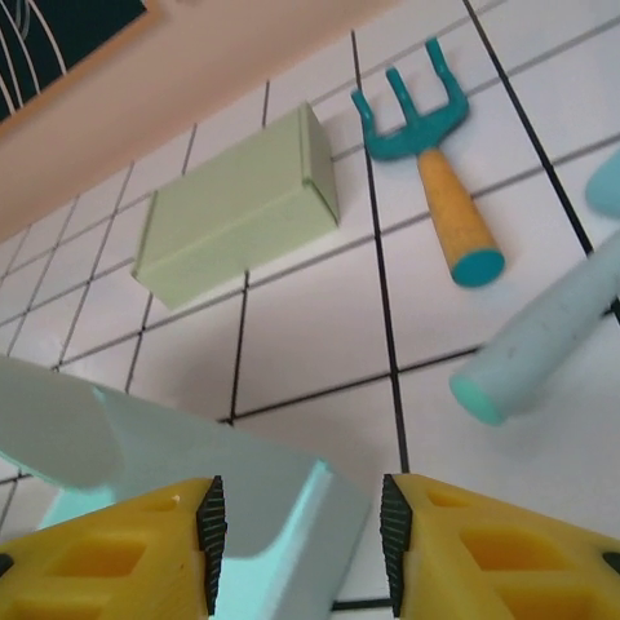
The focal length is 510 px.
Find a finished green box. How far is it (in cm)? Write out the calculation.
Pixel: (261, 199)
Edge pixels: (135, 274), (330, 160)
Apparent size = √((330 - 135)² + (274 - 160)²) = 226 px
True size ≈ 16.2 cm
Distance = focal length · true size / apparent size = 510 · 16.2 / 226 = 36.6 cm
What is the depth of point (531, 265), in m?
0.244
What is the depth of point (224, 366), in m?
0.324
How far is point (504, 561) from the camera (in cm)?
7.1
